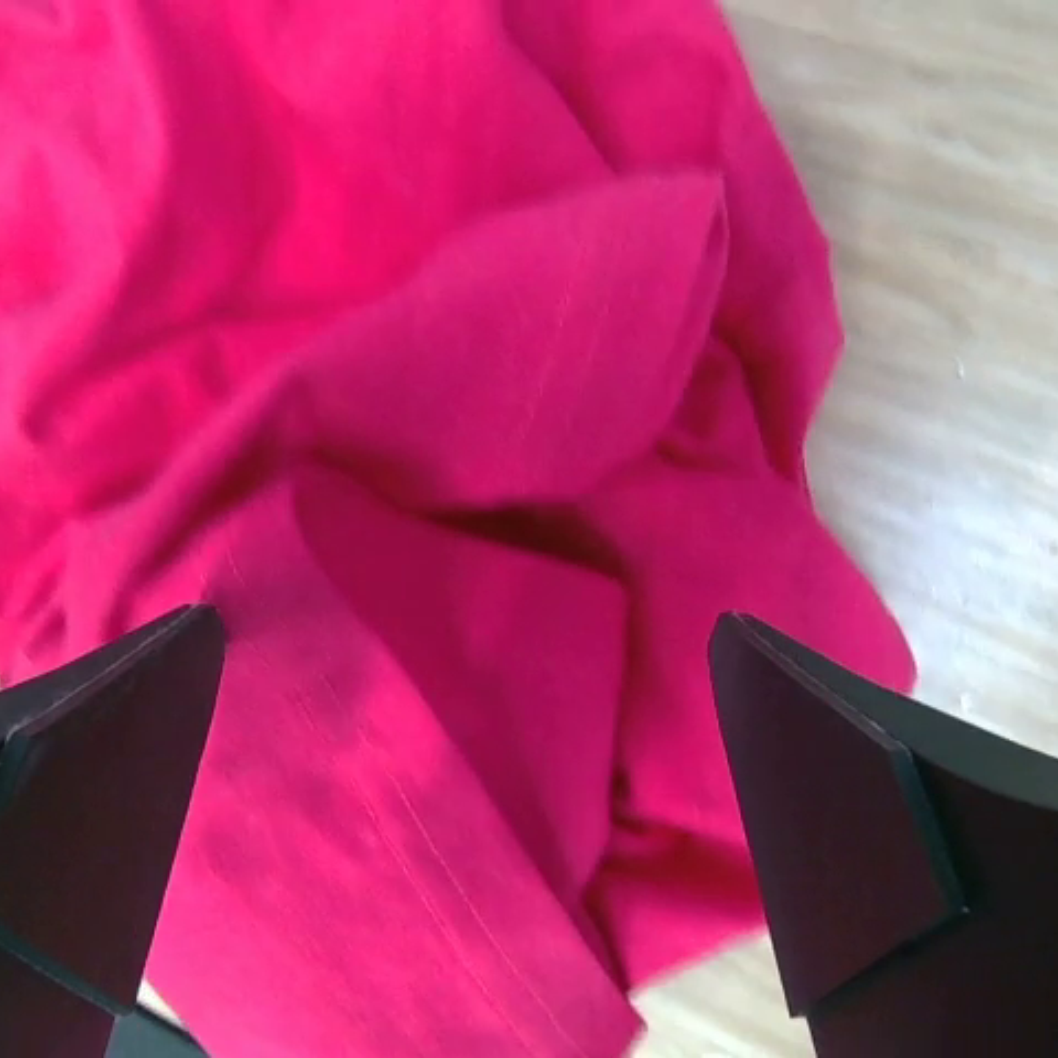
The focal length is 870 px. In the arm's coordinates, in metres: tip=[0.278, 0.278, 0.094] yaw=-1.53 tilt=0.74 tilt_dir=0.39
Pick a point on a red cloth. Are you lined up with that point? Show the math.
Red cloth: at (395, 329)
Going straight down, the gripper lands at: (505, 588)
Offset right in the picture ≈ -0.017 m
Offset up in the picture ≈ 0.052 m
Picture right, in the arm's axes = (cos(yaw), sin(yaw)) = (cos(-1.53), sin(-1.53)) = (0.041, -0.999)
Picture up, in the arm's axes = (-sin(yaw), cos(yaw)) = (0.999, 0.041)
Move = offset right × picture right + offset up × picture up = -0.017 × (0.041, -0.999) + 0.052 × (0.999, 0.041) = (0.051, 0.019) m
Goal = tip + move = (0.278, 0.278) + (0.051, 0.019) = (0.329, 0.297) m
Length of the move = √(0.051² + 0.019²) = 0.054 m
Lined up (within 0.02 m)? 0.054 ≥ 0.02, so no
